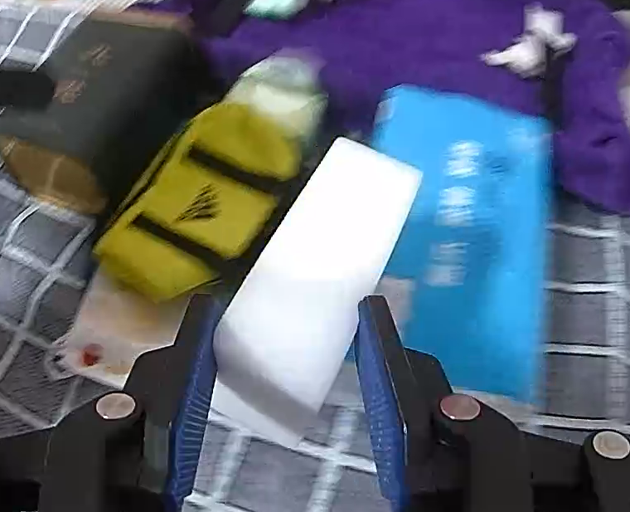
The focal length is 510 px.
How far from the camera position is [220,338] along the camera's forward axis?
0.112 meters

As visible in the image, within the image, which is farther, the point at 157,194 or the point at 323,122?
the point at 323,122

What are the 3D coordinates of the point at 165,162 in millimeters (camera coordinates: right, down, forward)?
(-80, -49, 262)

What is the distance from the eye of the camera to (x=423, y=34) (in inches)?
14.33

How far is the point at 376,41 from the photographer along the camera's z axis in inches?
14.13

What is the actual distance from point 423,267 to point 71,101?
19.9 cm

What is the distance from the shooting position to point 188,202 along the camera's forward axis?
0.829ft

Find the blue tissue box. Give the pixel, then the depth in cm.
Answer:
(469, 247), 20.2 cm

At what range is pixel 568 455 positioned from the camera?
0.244 feet

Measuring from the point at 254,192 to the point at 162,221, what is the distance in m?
0.049

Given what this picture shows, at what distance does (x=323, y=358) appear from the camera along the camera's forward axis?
0.113m

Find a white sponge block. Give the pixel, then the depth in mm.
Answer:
[320,272], 125 mm

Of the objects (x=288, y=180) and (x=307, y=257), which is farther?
(x=288, y=180)

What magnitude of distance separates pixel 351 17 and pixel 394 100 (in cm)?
16.2

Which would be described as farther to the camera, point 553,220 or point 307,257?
point 553,220

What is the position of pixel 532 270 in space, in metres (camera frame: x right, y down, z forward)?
(0.089, 0.008, 0.198)

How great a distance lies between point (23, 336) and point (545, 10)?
449 mm

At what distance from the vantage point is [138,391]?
0.087 m

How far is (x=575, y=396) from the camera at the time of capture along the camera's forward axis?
0.734 feet
